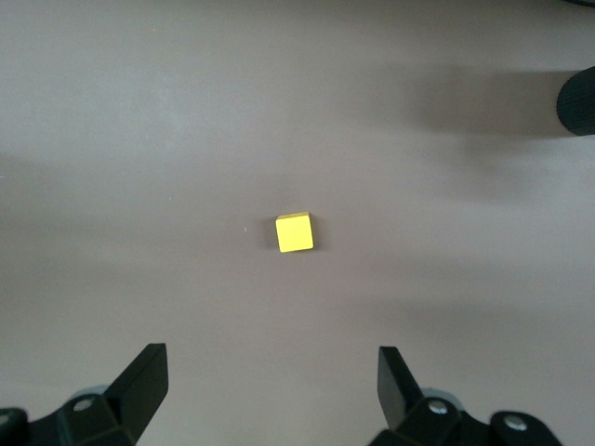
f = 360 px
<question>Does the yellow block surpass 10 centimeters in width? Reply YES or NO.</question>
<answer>NO.</answer>
